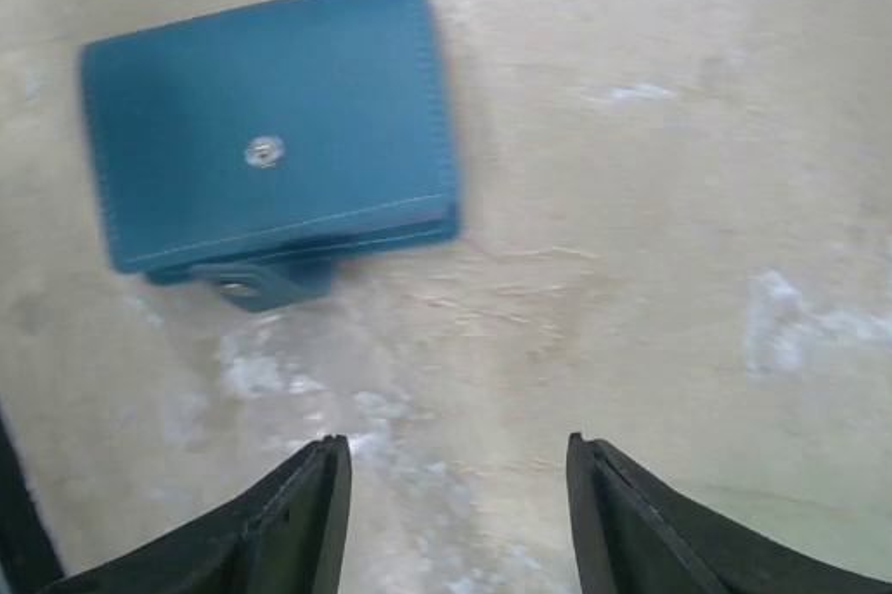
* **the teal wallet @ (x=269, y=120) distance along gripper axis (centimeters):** 10.6
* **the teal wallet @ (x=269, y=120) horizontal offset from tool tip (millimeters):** 53 left
